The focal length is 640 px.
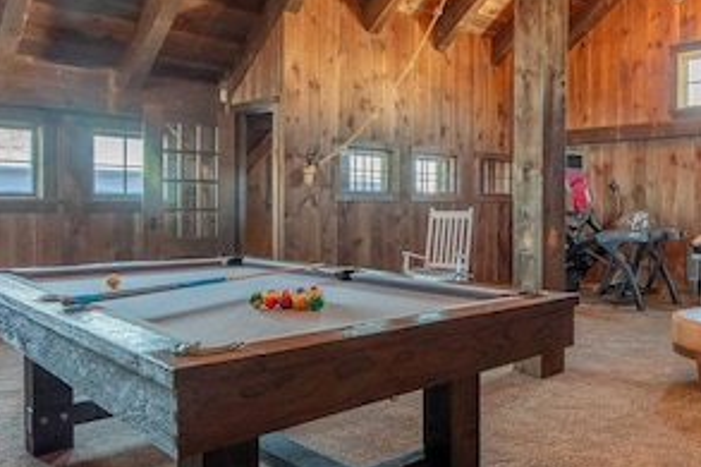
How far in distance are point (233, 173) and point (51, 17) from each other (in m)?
1.85

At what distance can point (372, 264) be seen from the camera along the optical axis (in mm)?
6652

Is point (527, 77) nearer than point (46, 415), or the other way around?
point (46, 415)

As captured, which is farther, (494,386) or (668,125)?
(668,125)

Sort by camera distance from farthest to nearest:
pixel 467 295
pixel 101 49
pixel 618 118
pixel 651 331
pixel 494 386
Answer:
pixel 618 118, pixel 101 49, pixel 651 331, pixel 494 386, pixel 467 295

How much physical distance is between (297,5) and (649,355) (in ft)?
13.2

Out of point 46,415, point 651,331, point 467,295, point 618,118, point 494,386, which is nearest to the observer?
point 467,295

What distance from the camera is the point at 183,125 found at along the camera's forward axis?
20.6 feet

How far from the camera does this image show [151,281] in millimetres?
2856

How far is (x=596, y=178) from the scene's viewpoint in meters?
7.19

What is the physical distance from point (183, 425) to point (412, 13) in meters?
6.08

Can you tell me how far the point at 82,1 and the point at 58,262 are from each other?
6.80 ft

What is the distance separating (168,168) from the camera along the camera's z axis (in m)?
6.26

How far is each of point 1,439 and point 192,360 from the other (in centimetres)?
217

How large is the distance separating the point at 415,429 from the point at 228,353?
1.72 metres

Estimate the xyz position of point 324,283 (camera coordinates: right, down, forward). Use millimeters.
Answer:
(-79, 203, 2741)

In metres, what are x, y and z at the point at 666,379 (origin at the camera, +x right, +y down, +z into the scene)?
(1.82, 0.84, 3.41)

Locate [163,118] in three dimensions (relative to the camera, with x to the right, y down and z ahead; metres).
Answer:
(-1.54, -1.02, 6.12)

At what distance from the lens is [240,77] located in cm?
623

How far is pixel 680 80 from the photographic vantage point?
248 inches

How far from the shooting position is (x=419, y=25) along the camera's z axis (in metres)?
6.76

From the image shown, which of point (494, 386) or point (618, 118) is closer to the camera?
point (494, 386)

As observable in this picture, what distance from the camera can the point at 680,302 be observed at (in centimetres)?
598
